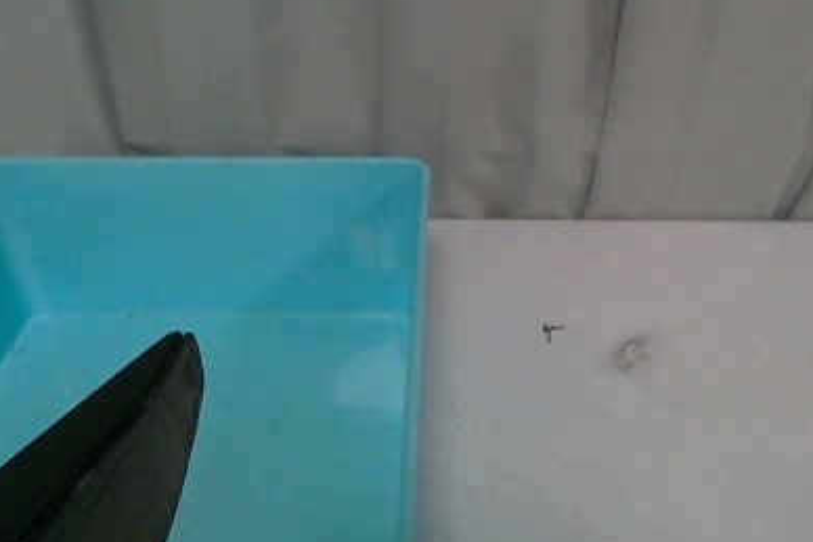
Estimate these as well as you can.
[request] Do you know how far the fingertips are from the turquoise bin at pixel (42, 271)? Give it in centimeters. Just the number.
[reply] 44.3
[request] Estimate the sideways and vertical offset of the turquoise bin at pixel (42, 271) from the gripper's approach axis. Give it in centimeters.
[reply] 23.9 left, 22.0 down
